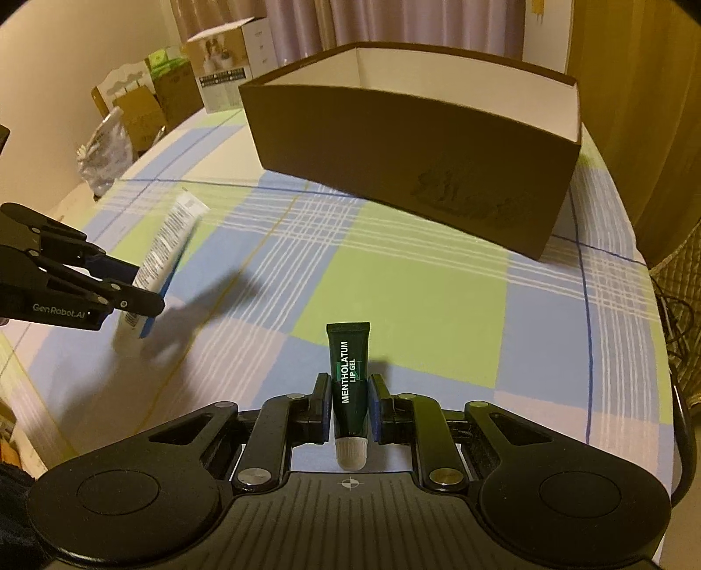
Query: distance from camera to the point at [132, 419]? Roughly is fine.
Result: roughly 197 millimeters
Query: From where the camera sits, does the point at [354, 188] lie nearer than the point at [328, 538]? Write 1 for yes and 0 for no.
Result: 0
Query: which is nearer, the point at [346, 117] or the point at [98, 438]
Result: the point at [98, 438]
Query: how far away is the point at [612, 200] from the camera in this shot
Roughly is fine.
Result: roughly 278 millimeters
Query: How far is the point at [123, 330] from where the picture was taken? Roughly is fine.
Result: roughly 245 millimeters
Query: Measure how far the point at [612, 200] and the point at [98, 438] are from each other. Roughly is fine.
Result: roughly 564 millimeters
